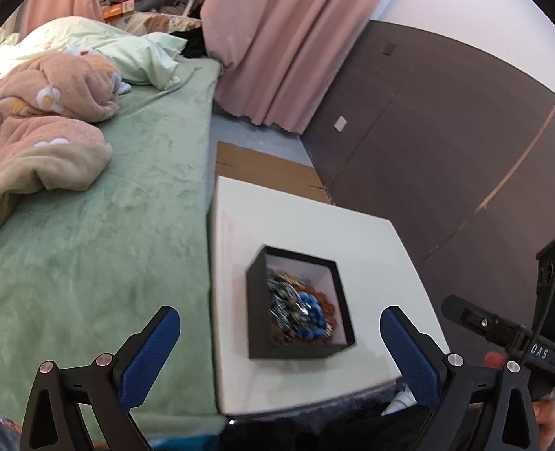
Prompt: Estimate how far from the lens point 198,158 is.
A) 435mm
B) 269mm
Response: A) 435mm

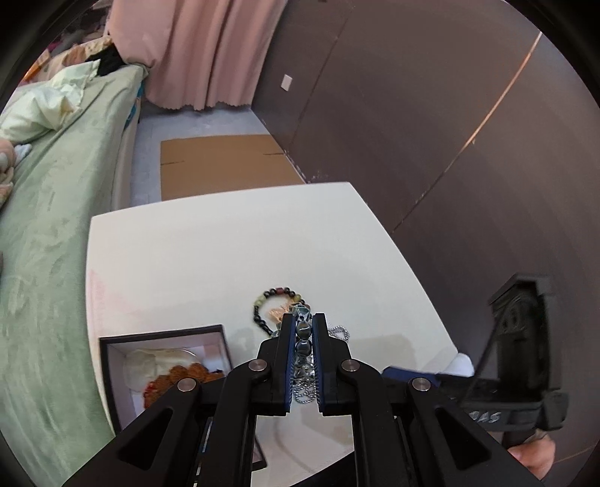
Prompt: Estimate how far from the lens point 212,142 is.
A) 1083mm
B) 2194mm
C) 8996mm
D) 4442mm
Response: A) 1083mm

